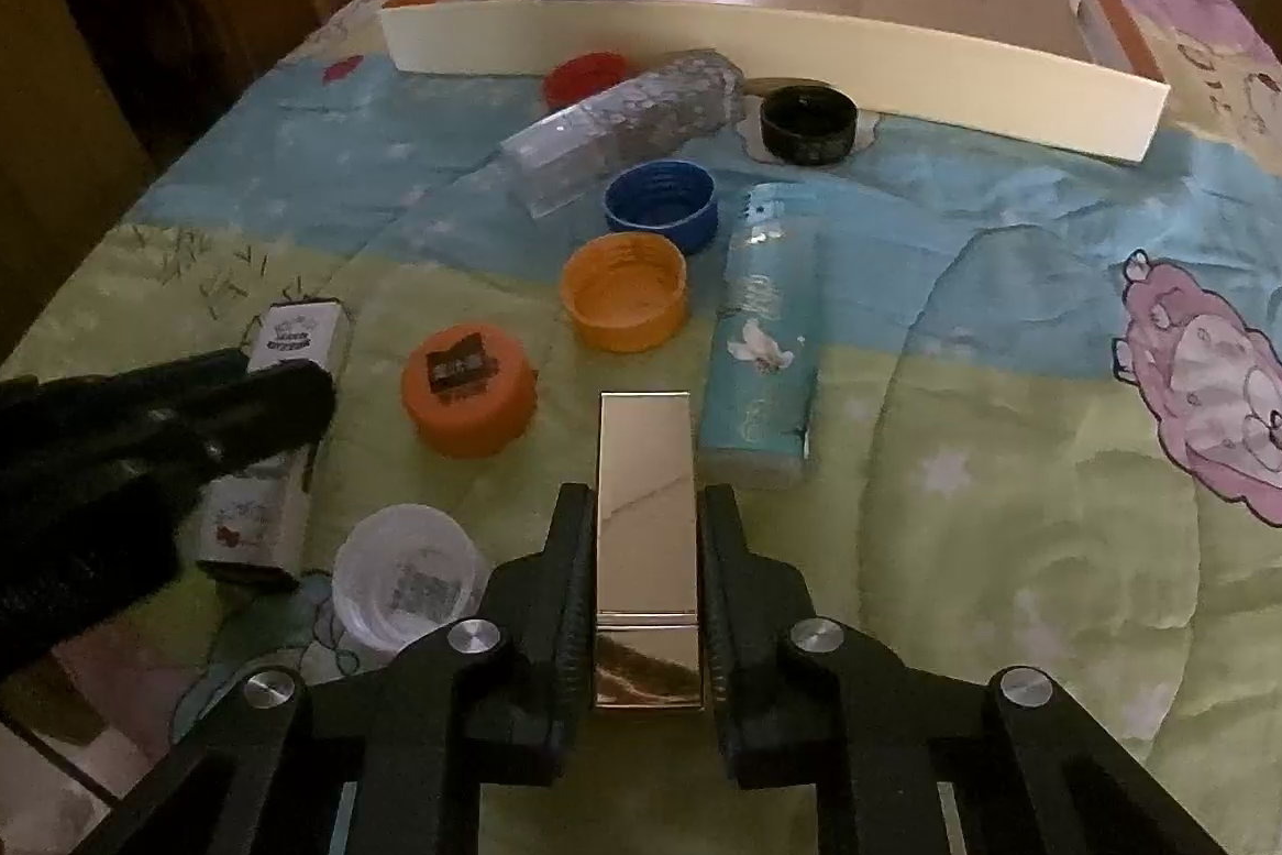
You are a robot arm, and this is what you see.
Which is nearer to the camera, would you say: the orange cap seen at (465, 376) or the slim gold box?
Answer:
the slim gold box
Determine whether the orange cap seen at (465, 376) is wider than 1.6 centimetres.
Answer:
yep
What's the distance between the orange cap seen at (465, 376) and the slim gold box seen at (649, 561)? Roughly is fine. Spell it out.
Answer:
six centimetres
